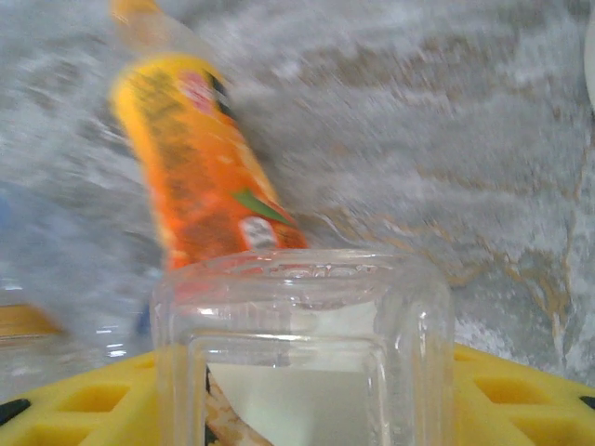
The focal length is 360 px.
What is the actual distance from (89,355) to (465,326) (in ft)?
0.704

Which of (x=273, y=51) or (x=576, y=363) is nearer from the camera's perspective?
(x=576, y=363)

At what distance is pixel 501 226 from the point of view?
17.4cm

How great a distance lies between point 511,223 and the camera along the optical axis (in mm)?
173

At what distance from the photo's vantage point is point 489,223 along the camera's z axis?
0.176 meters

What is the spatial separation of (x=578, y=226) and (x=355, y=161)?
0.110 meters

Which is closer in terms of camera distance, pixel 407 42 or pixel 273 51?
pixel 407 42

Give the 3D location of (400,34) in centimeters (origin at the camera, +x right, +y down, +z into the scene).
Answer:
(6.0, -11.1, 21.2)

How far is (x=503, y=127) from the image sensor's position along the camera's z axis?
0.184 metres

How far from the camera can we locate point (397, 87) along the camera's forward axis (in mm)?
205

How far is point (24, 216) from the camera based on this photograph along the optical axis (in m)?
0.261

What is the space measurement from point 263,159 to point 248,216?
0.077m

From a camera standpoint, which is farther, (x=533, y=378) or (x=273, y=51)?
(x=273, y=51)

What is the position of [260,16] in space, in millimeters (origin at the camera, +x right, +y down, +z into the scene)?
(-26, -140, 244)

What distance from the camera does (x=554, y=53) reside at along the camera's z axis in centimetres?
18.6

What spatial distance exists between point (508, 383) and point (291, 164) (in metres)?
0.163

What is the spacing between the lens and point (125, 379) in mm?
72
